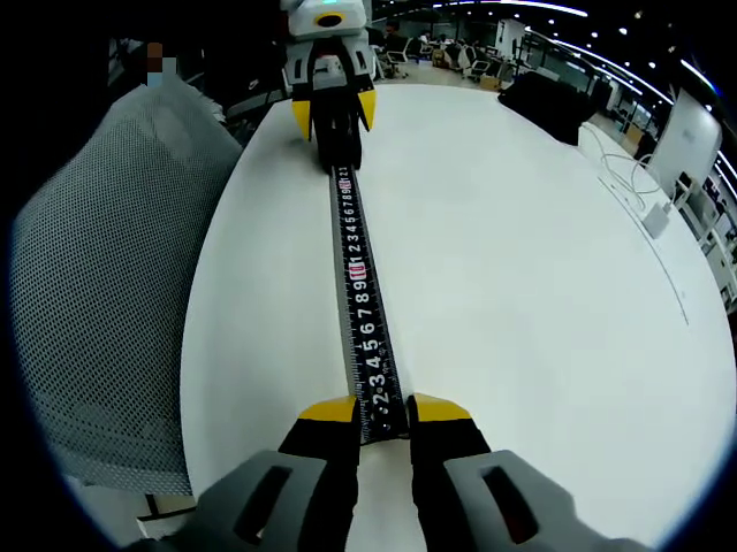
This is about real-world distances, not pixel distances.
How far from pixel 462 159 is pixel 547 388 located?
0.26 m

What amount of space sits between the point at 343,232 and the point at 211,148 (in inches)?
10.49

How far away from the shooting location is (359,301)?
0.485 feet

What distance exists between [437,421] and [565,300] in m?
0.16

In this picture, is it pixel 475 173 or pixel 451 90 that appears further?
pixel 451 90

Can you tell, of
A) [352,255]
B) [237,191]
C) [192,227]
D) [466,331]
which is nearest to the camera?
[466,331]

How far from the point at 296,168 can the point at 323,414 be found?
0.853 ft

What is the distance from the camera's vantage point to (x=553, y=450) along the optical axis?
3.98 inches

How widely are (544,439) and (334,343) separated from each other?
0.509 ft

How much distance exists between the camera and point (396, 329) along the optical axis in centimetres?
15.2

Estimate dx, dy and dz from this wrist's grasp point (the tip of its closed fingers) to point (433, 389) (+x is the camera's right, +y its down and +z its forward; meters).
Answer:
(0.029, 0.001, 0.006)

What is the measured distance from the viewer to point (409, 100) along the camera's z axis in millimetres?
385

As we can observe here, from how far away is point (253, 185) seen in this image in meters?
0.24

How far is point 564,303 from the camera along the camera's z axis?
0.16 meters

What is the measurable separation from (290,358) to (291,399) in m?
0.03

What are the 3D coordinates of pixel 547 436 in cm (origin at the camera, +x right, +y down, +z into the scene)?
(11.1, 10.1, 10.7)

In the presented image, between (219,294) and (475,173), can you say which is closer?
(219,294)

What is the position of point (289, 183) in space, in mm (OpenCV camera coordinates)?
(-95, -107, 236)

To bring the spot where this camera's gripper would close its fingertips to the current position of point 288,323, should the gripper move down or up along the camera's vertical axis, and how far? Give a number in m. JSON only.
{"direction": "up", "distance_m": 0.034}

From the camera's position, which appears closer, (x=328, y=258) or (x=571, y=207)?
(x=328, y=258)

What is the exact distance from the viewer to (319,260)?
18.1cm

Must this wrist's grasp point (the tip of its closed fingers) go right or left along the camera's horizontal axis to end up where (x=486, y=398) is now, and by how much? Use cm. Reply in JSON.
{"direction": "right", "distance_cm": 6.2}

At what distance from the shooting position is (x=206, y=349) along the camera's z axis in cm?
14.3

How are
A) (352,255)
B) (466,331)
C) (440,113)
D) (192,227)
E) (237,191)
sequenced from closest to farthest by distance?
(466,331), (352,255), (192,227), (237,191), (440,113)

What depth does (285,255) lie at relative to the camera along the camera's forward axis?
0.604ft

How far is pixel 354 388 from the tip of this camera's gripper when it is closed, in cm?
1.8

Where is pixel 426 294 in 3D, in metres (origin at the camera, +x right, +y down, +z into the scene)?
(0.033, 0.008, 0.164)
